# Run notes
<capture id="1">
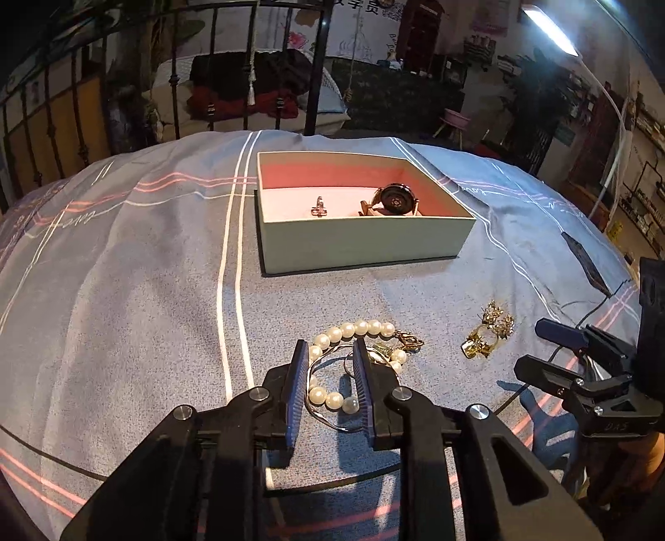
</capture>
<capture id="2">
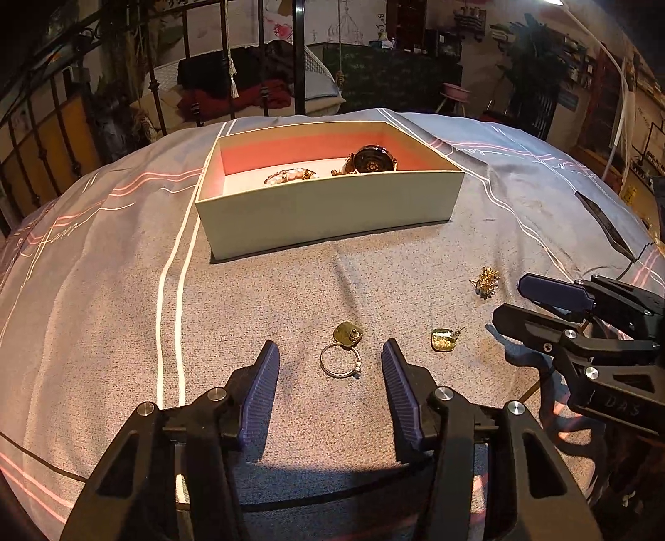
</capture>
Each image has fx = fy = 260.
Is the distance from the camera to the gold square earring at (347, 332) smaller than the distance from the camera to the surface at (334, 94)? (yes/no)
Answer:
Yes
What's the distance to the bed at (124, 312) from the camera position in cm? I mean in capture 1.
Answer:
14.0 cm
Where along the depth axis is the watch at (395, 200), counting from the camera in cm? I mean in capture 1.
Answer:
27.2 cm
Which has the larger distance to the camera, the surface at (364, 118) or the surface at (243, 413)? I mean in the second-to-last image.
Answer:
The surface at (364, 118)
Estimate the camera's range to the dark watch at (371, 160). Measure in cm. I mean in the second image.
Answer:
22.7 cm
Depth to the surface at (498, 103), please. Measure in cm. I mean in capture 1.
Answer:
195.5 cm
